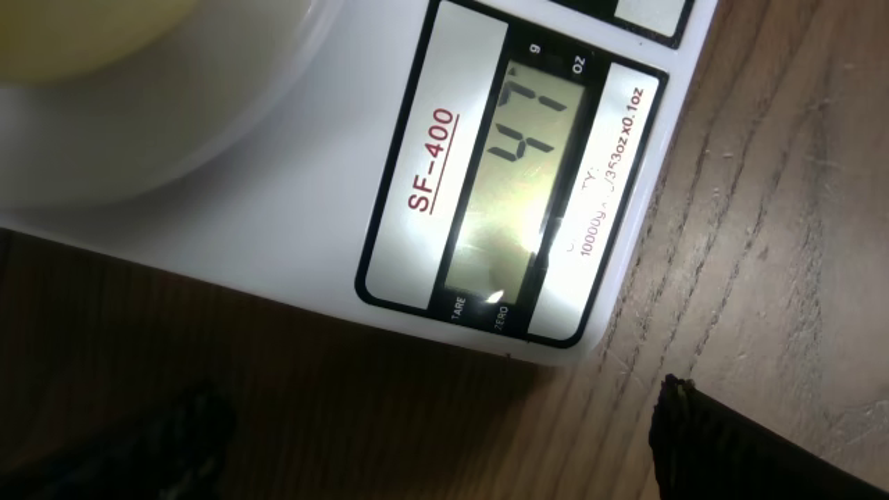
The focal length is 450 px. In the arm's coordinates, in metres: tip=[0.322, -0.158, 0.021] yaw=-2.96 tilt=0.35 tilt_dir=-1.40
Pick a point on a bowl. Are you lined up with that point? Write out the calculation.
Bowl: pixel (97, 43)
Going straight down, the gripper lands at: (444, 359)
Gap right in the image ≈ -0.060 m
Gap up in the image ≈ 0.070 m
Image right, in the arm's axes = (cos(yaw), sin(yaw)) = (cos(-2.96), sin(-2.96)) = (-0.984, -0.181)
Image up, in the arm's axes = (-sin(yaw), cos(yaw)) = (0.181, -0.984)
Move = gap right * image right + gap up * image up = -0.060 * (-0.984, -0.181) + 0.070 * (0.181, -0.984) = (0.072, -0.058) m
Goal = tip + move = (0.322, -0.158) + (0.072, -0.058) = (0.394, -0.216) m
Distance to move = sqrt(0.072^2 + (-0.058)^2) = 0.092 m
Lined up (within 0.02 m)? 0.092 >= 0.02, so no
